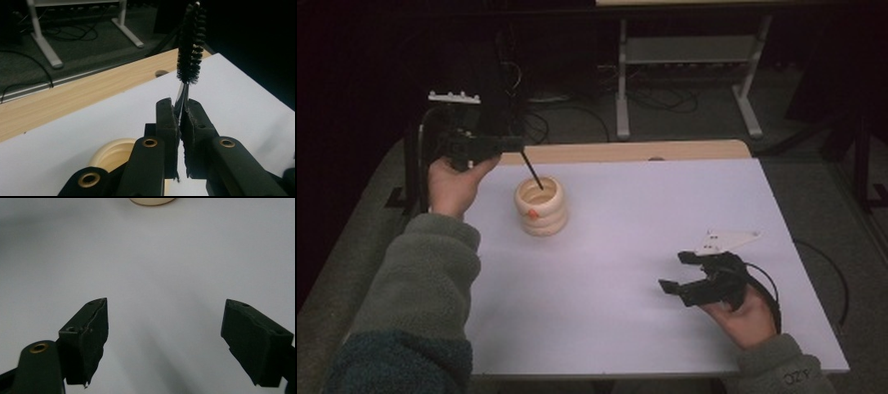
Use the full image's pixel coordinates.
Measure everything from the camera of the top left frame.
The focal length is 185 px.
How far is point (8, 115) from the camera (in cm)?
34.2
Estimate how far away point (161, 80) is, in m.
0.479
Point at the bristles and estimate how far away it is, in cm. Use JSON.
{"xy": [190, 47], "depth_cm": 8.8}
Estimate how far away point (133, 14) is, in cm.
200.7
